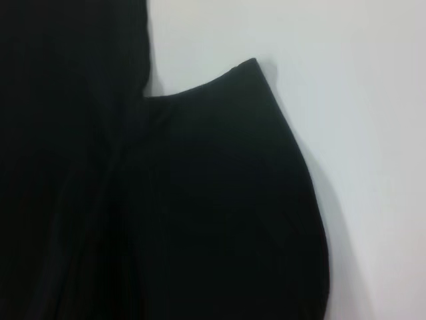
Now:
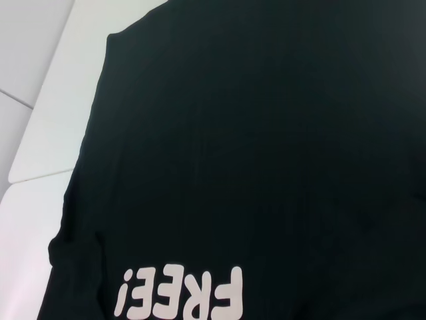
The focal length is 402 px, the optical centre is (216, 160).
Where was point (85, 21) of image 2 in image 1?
out of view
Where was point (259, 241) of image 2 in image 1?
out of view
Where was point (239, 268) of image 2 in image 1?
out of view
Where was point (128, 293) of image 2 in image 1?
out of view
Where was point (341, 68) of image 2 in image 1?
out of view
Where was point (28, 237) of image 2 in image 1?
out of view
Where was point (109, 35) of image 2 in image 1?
out of view
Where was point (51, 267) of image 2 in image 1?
out of view
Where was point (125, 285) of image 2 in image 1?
out of view
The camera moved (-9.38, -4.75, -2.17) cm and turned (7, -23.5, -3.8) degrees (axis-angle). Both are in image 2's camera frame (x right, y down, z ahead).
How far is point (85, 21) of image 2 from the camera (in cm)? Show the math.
Same point in image 1: out of view, so can't triangulate
Depth by eye ≈ 88.0 cm
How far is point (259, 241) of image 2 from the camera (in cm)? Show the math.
Same point in image 1: out of view, so can't triangulate
Depth by eye ≈ 36.7 cm
